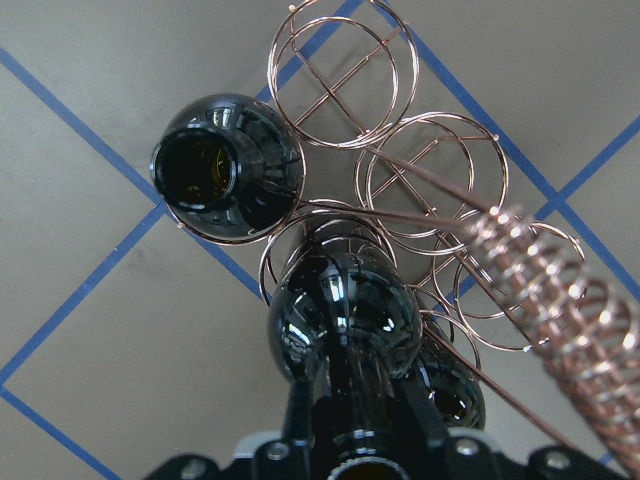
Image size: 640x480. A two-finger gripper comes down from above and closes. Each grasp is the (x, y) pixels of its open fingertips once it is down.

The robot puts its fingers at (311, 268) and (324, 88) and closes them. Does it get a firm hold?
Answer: No

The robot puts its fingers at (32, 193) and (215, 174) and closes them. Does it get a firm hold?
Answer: No

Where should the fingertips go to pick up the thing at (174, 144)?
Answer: [[226, 262], [234, 79]]

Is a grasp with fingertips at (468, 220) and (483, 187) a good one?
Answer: Yes

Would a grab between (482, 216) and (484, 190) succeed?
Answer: Yes

